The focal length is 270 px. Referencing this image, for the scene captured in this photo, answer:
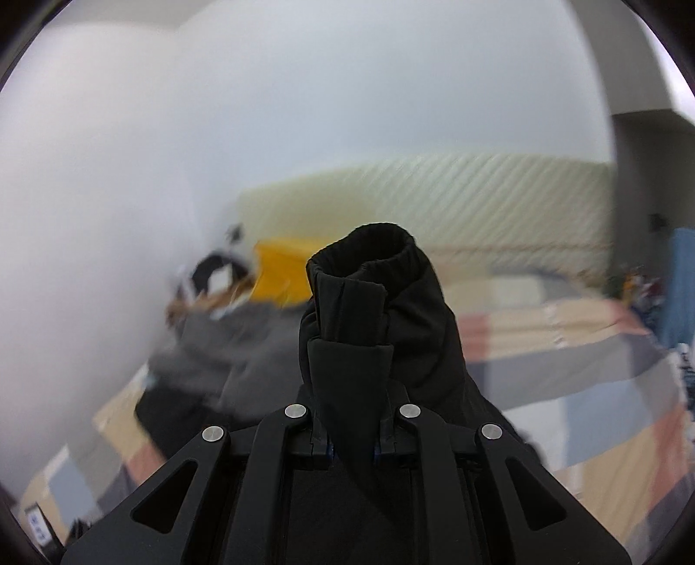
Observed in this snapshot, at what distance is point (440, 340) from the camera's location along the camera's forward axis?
10.9cm

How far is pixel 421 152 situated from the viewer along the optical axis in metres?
0.885

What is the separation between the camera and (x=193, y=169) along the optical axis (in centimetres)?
131.0

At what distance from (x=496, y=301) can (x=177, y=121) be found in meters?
1.940

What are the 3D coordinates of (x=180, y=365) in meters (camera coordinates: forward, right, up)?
(0.655, -0.490, -0.227)

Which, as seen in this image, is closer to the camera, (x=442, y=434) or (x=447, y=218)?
(x=442, y=434)

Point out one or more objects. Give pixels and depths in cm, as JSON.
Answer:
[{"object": "elastic cuff", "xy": [374, 257], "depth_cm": 11.4}]

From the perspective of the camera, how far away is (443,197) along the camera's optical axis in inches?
35.15

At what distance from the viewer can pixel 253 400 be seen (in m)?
0.503

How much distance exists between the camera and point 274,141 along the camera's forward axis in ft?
3.591

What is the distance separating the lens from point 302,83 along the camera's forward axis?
0.930 meters

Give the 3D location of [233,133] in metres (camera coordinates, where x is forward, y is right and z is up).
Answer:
(1.138, -0.587, 0.816)

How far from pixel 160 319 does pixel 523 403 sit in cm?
163.0

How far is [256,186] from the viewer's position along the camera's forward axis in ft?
3.742

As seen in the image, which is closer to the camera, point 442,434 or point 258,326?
point 442,434

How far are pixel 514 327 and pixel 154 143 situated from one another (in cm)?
188.9

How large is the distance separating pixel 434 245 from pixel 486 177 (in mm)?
334

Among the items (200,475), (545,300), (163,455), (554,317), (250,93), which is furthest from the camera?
(250,93)
